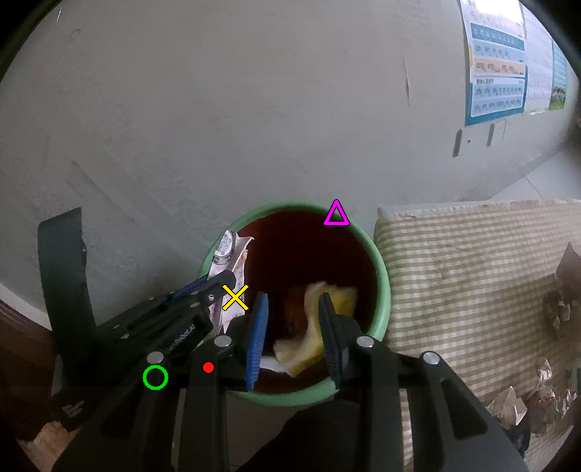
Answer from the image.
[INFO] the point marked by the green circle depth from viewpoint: 5.2 centimetres
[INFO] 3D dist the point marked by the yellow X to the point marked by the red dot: 14.2 centimetres
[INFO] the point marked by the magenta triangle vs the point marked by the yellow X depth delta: 5.8 centimetres
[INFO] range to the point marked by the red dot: 6.1 centimetres
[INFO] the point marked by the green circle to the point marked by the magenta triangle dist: 24.1 centimetres
